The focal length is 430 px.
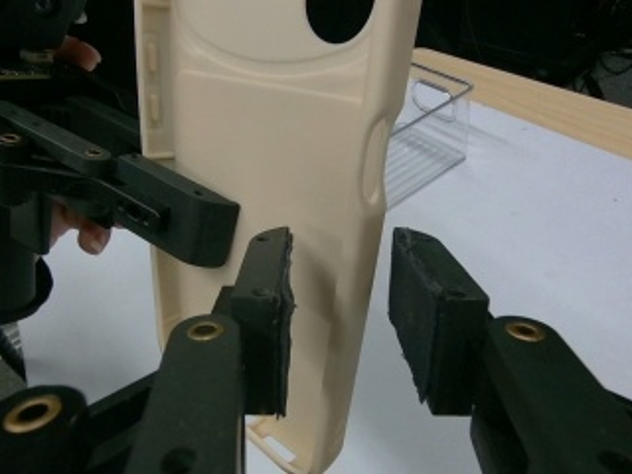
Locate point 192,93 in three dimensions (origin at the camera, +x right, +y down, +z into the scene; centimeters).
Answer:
(-3.4, -4.0, 11.7)

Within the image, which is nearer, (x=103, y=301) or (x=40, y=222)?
(x=40, y=222)

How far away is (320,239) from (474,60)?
167.6cm

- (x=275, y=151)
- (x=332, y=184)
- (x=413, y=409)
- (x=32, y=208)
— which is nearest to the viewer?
(x=332, y=184)

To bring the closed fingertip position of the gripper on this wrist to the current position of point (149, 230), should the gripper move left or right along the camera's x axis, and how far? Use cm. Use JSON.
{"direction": "left", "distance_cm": 5.7}

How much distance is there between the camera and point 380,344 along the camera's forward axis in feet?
0.949

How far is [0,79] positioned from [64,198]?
5.2cm

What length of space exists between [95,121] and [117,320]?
241 mm

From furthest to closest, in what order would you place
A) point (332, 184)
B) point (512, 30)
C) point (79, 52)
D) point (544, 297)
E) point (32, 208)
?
point (512, 30)
point (544, 297)
point (79, 52)
point (32, 208)
point (332, 184)

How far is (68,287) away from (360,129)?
40.0cm

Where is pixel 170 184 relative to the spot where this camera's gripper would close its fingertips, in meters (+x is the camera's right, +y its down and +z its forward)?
(-0.048, -0.024, 0.012)

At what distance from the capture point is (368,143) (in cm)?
8.1

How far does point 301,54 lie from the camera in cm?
9.1

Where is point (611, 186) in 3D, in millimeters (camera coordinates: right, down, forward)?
(233, -40, 342)

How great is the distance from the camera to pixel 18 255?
193mm

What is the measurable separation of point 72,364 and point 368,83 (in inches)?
13.76

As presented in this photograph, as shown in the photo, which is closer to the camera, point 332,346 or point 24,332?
point 332,346

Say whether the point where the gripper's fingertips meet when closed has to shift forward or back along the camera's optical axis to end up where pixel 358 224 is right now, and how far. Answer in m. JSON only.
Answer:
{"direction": "back", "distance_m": 0.027}

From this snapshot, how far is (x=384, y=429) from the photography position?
25.2cm

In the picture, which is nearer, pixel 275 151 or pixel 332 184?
pixel 332 184

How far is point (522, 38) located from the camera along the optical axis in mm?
1425

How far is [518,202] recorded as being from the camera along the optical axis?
351mm

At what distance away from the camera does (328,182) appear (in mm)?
93

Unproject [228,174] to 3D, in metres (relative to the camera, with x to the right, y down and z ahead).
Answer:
(-0.027, -0.019, 0.129)

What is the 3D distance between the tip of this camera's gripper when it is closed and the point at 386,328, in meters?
0.197

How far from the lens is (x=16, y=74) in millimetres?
150
